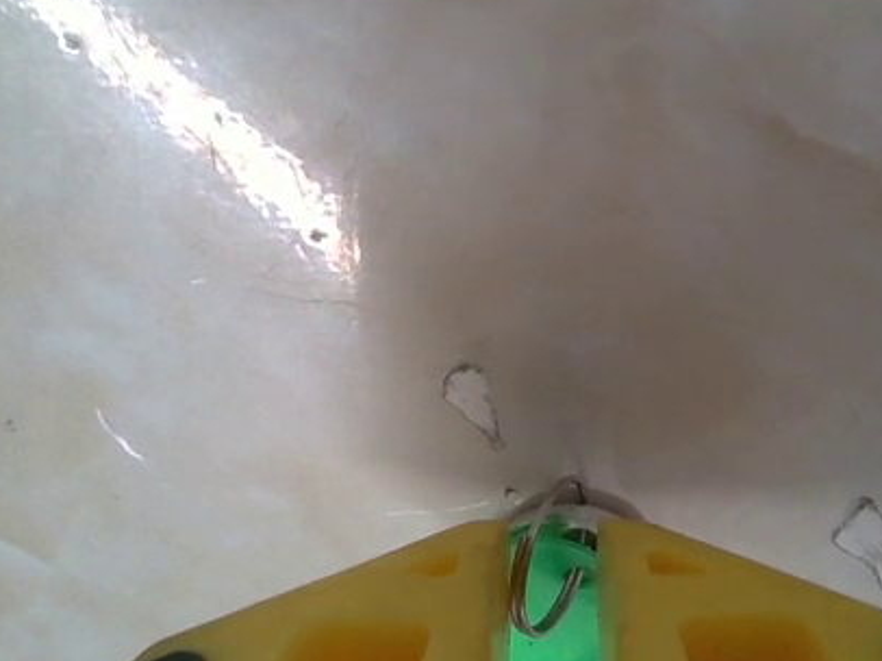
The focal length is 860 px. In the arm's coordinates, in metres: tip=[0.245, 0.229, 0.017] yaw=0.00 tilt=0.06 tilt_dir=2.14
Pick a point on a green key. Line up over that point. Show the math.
Green key: pixel (550, 599)
Spot straight below the gripper: (557, 507)
Offset right in the image ≈ -0.001 m
Offset up in the image ≈ -0.014 m
Image right, in the arm's axes = (cos(yaw), sin(yaw)) = (cos(0.00), sin(0.00)) = (1.000, 0.000)
Image up, in the arm's axes = (-sin(yaw), cos(yaw)) = (0.000, 1.000)
Move = offset right × image right + offset up × image up = -0.001 × (1.000, 0.000) + (-0.014) × (0.000, 1.000) = (-0.001, -0.014) m
Target = tip + move = (0.245, 0.229) + (-0.001, -0.014) = (0.244, 0.215) m
Distance to move = √((-0.001)² + (-0.014)²) = 0.014 m
Lined up before the move (within 0.02 m)? 0.014 < 0.02, so yes
